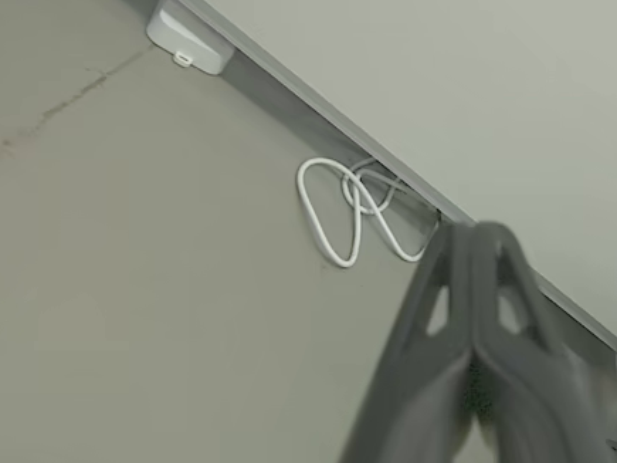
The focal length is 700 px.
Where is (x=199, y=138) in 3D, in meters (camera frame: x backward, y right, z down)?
(-0.795, -0.112, -0.101)

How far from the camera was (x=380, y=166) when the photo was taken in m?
0.94

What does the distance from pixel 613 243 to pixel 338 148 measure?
373 millimetres

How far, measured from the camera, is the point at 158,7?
0.84m

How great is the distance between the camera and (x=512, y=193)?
2.667ft

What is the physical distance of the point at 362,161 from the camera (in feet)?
3.03

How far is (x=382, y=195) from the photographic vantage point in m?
0.91

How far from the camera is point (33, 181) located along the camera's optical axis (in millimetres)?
657

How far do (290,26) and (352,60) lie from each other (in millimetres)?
76

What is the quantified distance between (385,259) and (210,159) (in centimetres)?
23.1

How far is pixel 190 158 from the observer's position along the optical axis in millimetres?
771

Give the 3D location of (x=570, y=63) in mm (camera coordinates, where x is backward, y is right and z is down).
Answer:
(-687, 273, -179)

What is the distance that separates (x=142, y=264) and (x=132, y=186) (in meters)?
0.09

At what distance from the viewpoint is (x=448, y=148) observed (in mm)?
805

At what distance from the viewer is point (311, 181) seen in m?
0.85

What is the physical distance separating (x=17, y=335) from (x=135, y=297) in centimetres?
9.7

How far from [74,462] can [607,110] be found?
586mm

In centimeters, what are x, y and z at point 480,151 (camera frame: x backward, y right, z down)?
(-79.3, 19.9, -9.4)
